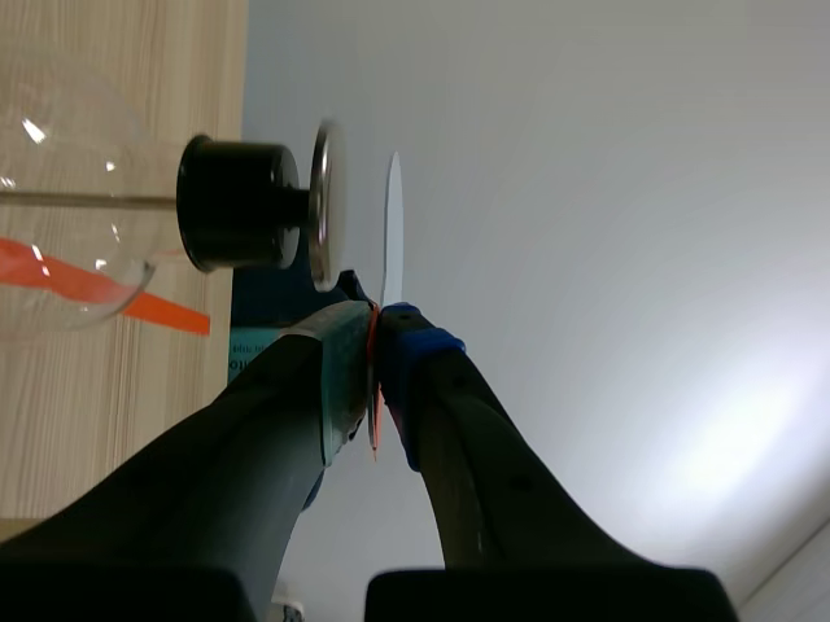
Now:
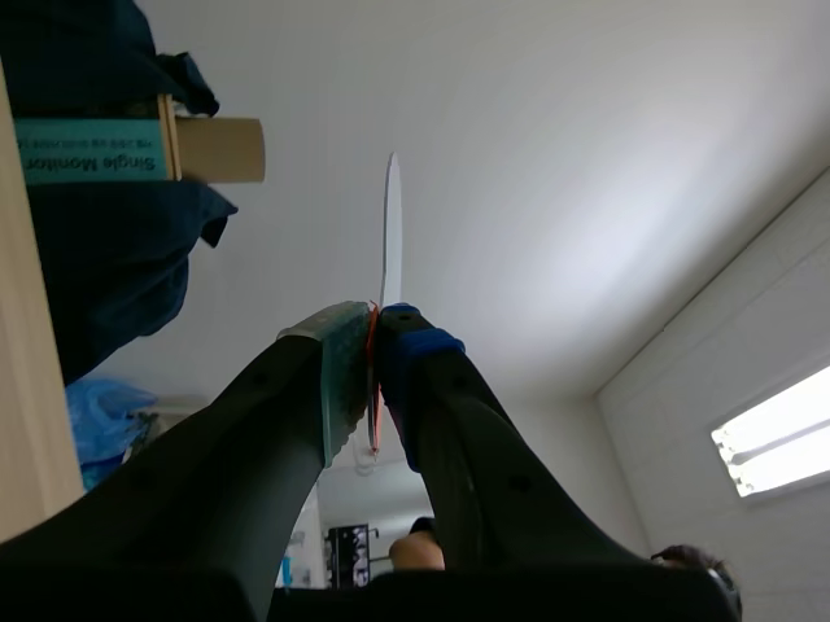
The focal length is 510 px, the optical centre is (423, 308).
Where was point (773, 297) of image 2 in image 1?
out of view
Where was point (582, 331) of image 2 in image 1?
[703, 541]
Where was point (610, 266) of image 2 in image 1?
[731, 468]
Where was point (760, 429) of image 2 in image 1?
out of view
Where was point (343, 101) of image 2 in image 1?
[465, 303]
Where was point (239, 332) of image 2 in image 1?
[333, 515]
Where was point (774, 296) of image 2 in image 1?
out of view
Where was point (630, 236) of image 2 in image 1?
[753, 437]
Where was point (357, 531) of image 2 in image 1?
out of view
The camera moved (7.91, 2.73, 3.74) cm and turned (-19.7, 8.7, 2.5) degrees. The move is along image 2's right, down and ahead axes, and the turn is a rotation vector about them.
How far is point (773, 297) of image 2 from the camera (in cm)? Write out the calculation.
In image 1: out of view, so can't triangulate
Depth by eye ≈ 163.9 cm
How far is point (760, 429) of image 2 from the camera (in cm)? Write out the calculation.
In image 1: out of view, so can't triangulate
Depth by eye ≈ 178.4 cm
